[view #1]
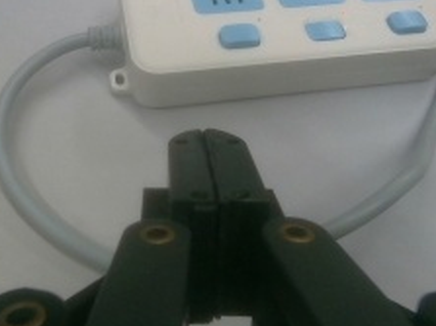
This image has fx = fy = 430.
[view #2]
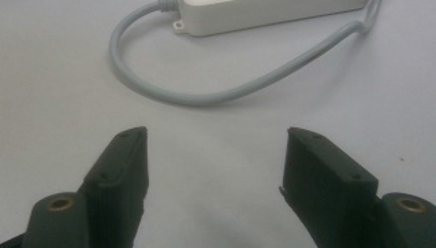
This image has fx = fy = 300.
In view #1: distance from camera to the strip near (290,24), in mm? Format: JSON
{"answer_mm": 201}

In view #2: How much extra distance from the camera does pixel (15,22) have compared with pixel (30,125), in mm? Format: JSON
{"answer_mm": 77}

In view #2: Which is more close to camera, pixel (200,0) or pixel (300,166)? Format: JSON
{"answer": "pixel (300,166)"}

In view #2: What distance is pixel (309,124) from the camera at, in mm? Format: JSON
{"answer_mm": 191}

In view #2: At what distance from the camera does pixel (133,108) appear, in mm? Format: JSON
{"answer_mm": 196}

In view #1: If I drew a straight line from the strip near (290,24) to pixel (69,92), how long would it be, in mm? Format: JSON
{"answer_mm": 111}

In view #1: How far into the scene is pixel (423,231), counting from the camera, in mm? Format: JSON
{"answer_mm": 199}

